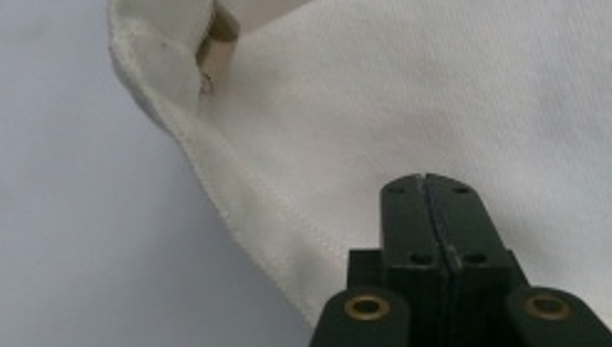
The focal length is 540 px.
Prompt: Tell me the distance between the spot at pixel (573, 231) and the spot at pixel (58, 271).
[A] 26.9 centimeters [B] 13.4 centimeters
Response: B

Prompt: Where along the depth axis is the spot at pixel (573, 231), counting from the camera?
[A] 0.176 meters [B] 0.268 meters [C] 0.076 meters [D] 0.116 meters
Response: D

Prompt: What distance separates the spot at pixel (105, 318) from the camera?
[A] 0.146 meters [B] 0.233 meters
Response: A

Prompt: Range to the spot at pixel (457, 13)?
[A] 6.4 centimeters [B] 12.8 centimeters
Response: B

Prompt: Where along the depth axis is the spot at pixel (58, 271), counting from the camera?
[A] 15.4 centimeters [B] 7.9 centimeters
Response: A

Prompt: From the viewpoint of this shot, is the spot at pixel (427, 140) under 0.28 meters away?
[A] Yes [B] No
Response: A

